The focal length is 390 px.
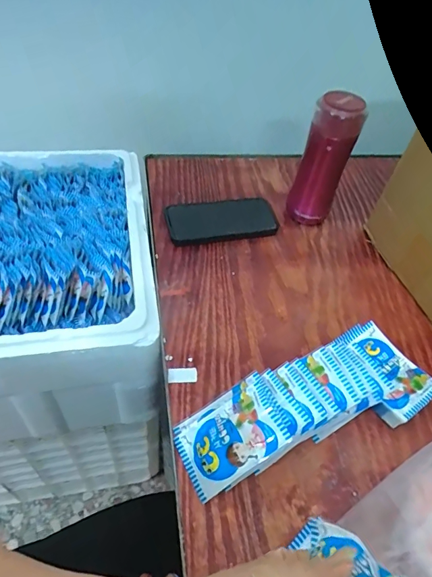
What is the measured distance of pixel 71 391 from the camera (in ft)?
1.599

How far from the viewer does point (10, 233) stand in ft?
1.902

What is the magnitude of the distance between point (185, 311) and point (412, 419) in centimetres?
28.6

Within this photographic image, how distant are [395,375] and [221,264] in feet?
0.868

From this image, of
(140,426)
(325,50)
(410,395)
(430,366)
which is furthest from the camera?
(325,50)

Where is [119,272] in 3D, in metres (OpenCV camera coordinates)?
(-0.135, -0.022, 0.550)

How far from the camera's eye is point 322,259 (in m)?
0.582

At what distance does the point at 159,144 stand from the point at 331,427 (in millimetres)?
675

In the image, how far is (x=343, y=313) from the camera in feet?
1.712

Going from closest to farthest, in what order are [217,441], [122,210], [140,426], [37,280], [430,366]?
[217,441] < [430,366] < [37,280] < [122,210] < [140,426]

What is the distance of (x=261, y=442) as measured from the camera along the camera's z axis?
1.167ft

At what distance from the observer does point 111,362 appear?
462mm

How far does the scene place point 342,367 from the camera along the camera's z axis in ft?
1.365

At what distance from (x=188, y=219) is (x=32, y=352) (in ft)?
0.952

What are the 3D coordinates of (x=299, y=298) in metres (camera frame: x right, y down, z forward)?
(0.112, 0.014, 0.524)

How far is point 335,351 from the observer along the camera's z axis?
1.401ft

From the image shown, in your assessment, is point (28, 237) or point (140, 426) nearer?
point (28, 237)

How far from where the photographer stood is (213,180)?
67.3 centimetres

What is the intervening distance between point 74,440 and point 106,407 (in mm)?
187

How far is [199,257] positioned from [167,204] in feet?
0.411

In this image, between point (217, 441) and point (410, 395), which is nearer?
point (217, 441)

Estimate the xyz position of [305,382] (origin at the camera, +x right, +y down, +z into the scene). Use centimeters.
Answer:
(9.1, 9.6, 40.0)

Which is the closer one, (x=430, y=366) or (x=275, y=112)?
(x=430, y=366)
